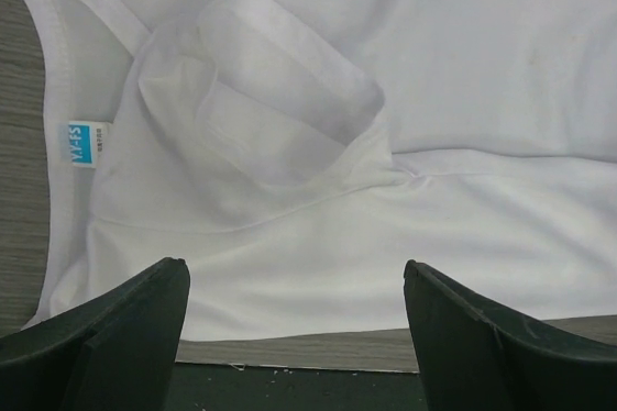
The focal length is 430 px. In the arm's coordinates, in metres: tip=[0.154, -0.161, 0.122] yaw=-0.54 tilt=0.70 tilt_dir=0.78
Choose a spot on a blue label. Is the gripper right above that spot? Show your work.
Blue label: at (79, 133)
Where the gripper would land: (256, 214)
Offset right in the image ≈ -0.091 m
Offset up in the image ≈ 0.047 m
Image right, in the arm's axes = (cos(yaw), sin(yaw)) = (cos(-0.54), sin(-0.54)) = (0.858, -0.514)
Image up, in the arm's axes = (-sin(yaw), cos(yaw)) = (0.514, 0.858)
Move = offset right · image right + offset up · image up = -0.091 · (0.858, -0.514) + 0.047 · (0.514, 0.858) = (-0.054, 0.087) m
New position = tip + move = (0.154, -0.161) + (-0.054, 0.087) = (0.100, -0.074) m
Distance to move = √((-0.054)² + 0.087²) = 0.102 m
Lined up (within 0.02 m)? 0.102 ≥ 0.02, so no
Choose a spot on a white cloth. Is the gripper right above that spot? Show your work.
White cloth: at (337, 119)
Where the gripper would land: (256, 214)
Offset right in the image ≈ 0.047 m
Offset up in the image ≈ 0.055 m
Image right, in the arm's axes = (cos(yaw), sin(yaw)) = (cos(-0.54), sin(-0.54)) = (0.858, -0.514)
Image up, in the arm's axes = (-sin(yaw), cos(yaw)) = (0.514, 0.858)
Move = offset right · image right + offset up · image up = 0.047 · (0.858, -0.514) + 0.055 · (0.514, 0.858) = (0.069, 0.023) m
New position = tip + move = (0.154, -0.161) + (0.069, 0.023) = (0.223, -0.138) m
Distance to move = √(0.069² + 0.023²) = 0.073 m
Lined up (within 0.02 m)? 0.073 ≥ 0.02, so no
